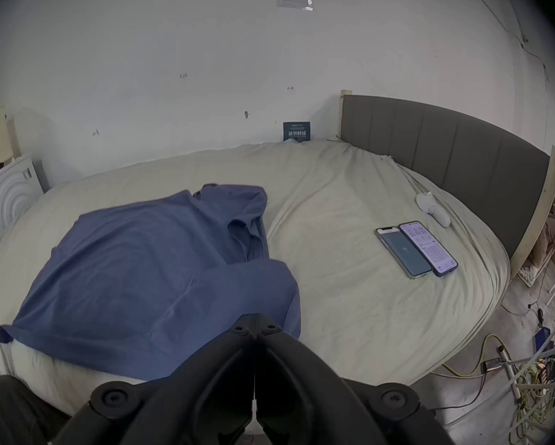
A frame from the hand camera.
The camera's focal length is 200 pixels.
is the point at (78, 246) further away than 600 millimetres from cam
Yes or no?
no

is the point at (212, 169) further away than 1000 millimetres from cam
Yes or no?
no

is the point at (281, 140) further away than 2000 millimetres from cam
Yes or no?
no

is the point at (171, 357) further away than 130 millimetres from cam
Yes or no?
yes

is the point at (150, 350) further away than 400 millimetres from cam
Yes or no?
no

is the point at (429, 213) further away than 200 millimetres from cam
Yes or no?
yes

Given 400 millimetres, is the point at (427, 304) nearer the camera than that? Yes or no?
yes

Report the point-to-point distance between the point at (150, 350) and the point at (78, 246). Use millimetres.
In the real scene, the point at (150, 350) and the point at (78, 246) are separated by 346 millimetres, point to point.

